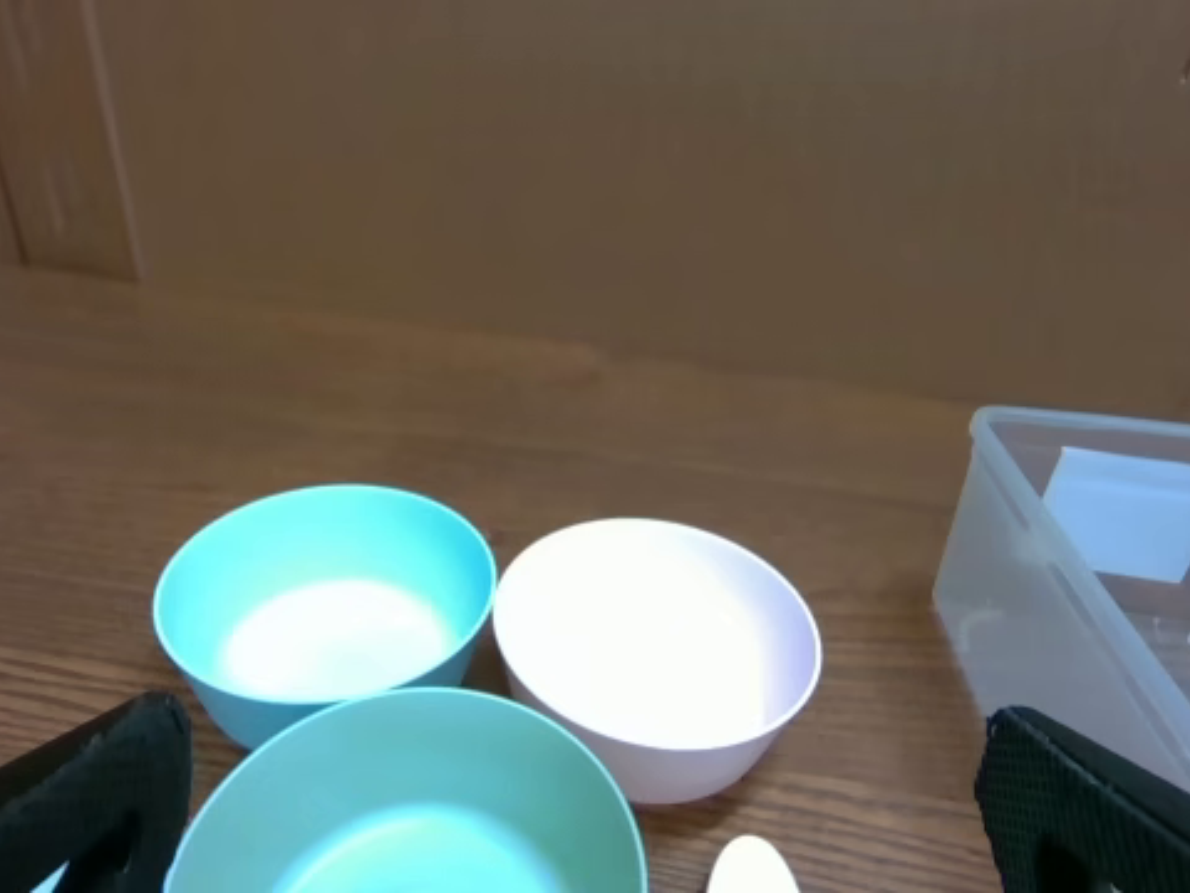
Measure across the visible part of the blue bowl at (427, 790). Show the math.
True span: about 10.8 cm
Opposite edges: (216, 791), (616, 791)
Apparent span = 616 - 216 = 400 px
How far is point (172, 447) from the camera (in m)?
0.441
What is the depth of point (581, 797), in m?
0.236
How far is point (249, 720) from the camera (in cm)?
25.0
